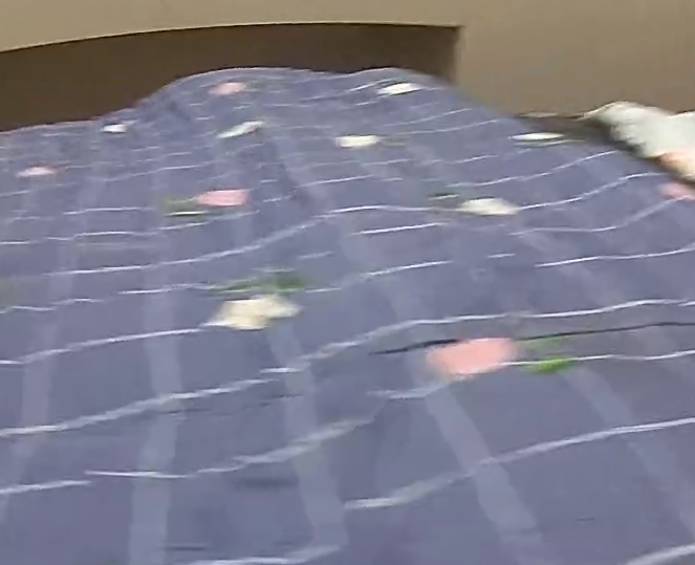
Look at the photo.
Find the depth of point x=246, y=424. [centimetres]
Approx. 34 cm
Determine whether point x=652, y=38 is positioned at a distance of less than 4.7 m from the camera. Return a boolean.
True
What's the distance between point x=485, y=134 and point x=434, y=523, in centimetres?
Approx. 67 cm
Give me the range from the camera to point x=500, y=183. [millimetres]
Approx. 693 mm
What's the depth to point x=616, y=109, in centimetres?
Approx. 123 cm
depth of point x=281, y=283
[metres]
Approx. 0.48 m
